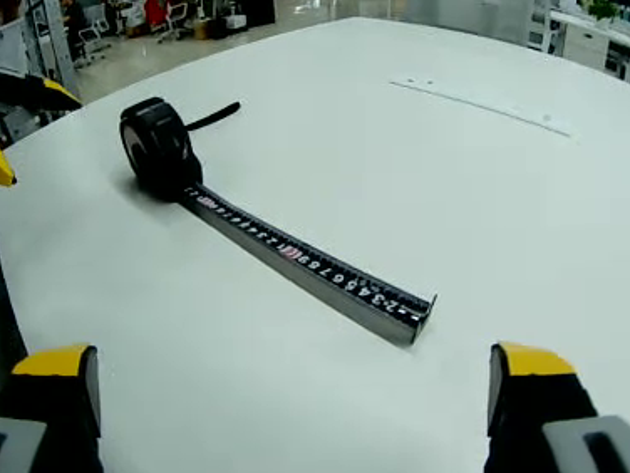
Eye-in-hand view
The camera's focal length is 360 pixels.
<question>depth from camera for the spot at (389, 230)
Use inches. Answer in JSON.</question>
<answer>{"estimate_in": 10.9}</answer>
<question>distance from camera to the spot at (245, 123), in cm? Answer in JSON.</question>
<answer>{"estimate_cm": 42.8}</answer>
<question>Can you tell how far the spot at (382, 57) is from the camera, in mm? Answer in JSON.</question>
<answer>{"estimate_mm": 639}</answer>
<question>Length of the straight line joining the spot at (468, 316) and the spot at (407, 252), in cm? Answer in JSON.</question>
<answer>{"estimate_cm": 6.8}</answer>
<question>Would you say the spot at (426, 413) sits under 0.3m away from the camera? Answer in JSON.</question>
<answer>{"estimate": true}</answer>
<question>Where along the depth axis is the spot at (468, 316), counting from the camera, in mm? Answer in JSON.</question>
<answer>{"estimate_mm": 215}</answer>
